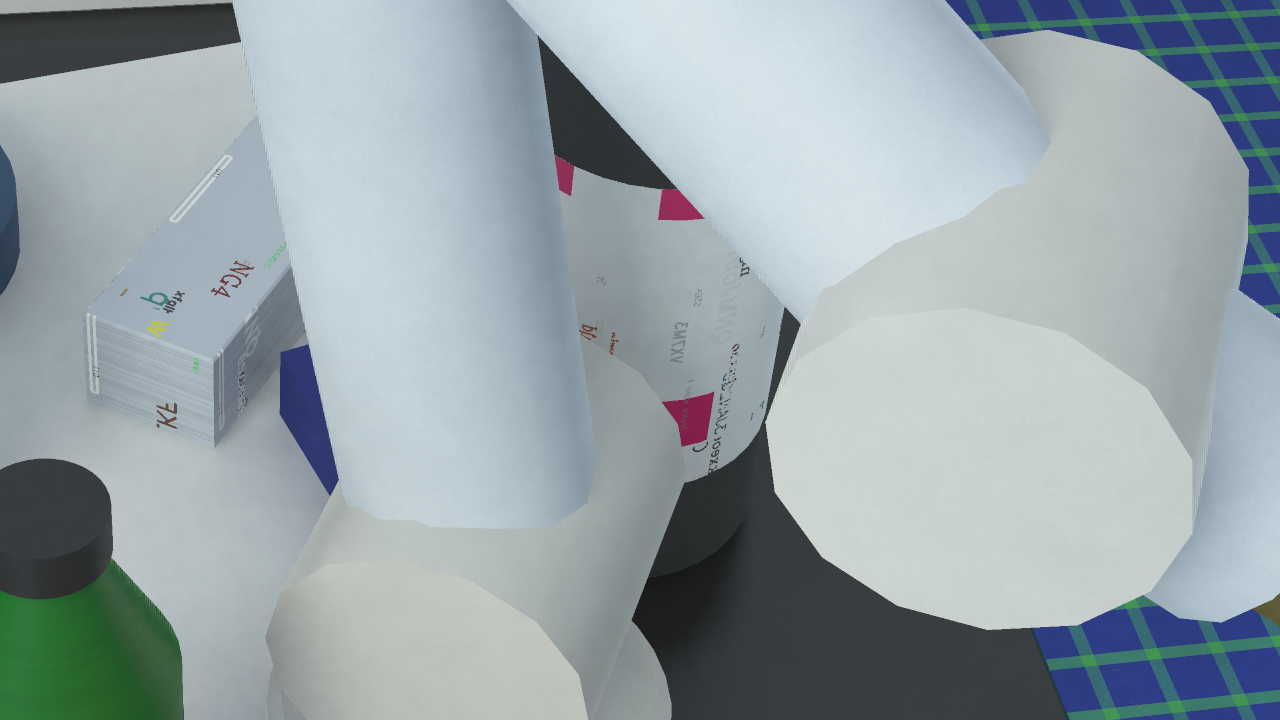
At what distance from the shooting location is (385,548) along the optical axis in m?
0.672

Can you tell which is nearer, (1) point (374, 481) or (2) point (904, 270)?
(2) point (904, 270)

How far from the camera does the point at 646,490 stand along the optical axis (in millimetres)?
721

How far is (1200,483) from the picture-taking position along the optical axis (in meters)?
0.544

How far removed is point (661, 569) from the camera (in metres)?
0.849

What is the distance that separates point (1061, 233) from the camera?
0.534 metres

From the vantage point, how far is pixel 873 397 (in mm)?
537

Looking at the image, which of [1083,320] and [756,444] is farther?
[756,444]

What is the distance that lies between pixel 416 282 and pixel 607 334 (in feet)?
0.518

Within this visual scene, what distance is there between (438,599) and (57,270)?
0.302 metres

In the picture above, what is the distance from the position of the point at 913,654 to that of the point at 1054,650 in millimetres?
1005

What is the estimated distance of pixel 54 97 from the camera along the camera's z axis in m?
0.987

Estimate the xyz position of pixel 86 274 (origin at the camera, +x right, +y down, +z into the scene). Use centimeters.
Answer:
(-18.3, -2.8, 92.3)

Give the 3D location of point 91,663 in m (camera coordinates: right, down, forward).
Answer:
(-0.122, 0.067, 0.620)

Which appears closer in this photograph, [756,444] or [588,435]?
[588,435]

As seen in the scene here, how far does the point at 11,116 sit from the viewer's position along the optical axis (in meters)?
0.977

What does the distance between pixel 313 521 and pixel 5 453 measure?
9.8 cm

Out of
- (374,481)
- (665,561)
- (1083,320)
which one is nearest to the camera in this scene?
(1083,320)

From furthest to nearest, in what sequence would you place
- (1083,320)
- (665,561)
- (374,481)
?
(665,561) > (374,481) > (1083,320)

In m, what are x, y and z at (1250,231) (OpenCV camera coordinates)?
(0.470, -0.099, 2.154)

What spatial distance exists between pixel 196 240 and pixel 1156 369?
432mm

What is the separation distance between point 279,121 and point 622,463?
5.92 inches

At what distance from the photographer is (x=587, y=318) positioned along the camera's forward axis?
77.7cm
